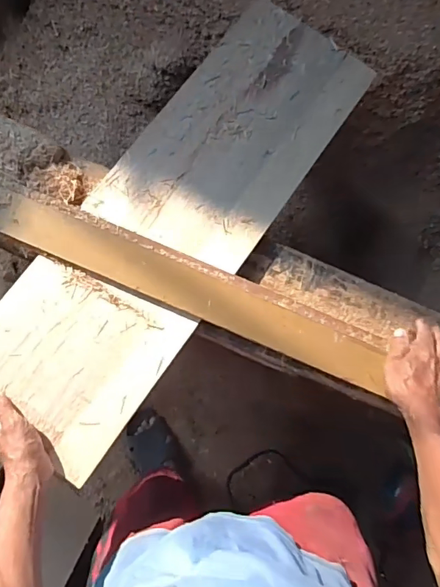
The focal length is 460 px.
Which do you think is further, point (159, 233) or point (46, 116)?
point (46, 116)

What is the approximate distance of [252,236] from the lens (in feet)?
2.35

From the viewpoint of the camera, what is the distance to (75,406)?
63.1 cm

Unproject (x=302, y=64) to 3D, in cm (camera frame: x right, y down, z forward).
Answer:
(13.3, -39.0, 76.4)

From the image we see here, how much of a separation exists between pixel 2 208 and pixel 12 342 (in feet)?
0.65

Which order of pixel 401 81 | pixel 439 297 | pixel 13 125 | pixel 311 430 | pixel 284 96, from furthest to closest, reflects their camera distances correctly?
1. pixel 311 430
2. pixel 439 297
3. pixel 401 81
4. pixel 284 96
5. pixel 13 125

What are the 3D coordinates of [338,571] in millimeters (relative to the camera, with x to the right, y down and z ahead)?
(145, 354, 660)

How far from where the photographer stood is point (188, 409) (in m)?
1.41

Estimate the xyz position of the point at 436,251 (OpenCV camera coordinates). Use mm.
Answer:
(505, -112, 1184)

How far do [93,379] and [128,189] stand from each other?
0.949 ft

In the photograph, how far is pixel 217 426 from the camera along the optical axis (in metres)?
1.42

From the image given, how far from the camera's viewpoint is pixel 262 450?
142.1 centimetres

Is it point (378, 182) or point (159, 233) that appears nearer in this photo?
point (159, 233)

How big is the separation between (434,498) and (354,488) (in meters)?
0.81

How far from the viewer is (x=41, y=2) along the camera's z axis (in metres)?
1.00

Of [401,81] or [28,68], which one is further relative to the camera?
[28,68]

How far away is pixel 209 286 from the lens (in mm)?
679

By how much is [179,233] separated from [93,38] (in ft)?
1.98

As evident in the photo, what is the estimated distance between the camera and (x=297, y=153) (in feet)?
2.42

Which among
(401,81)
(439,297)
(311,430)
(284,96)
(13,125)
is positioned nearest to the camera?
(13,125)

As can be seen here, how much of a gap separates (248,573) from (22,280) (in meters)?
0.46

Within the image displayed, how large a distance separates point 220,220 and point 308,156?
0.586 ft

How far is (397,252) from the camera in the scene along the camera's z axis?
1171 millimetres
